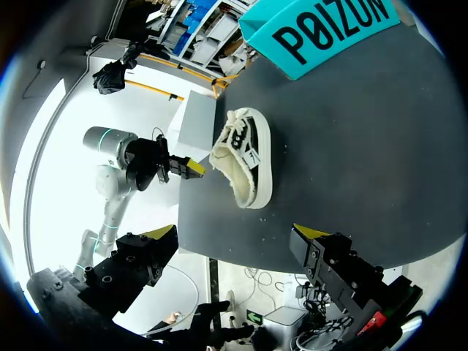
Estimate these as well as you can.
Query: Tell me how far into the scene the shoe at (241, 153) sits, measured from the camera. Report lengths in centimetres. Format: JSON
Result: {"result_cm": 30.5}
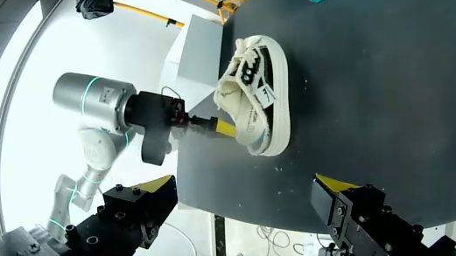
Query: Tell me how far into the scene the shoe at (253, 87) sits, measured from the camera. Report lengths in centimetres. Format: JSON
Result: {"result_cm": 30.5}
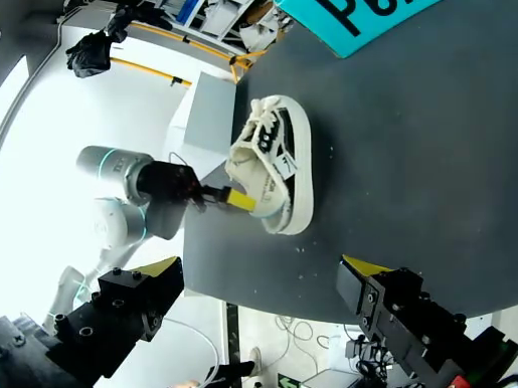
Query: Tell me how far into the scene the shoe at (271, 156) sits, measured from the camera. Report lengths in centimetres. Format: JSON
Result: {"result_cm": 30.3}
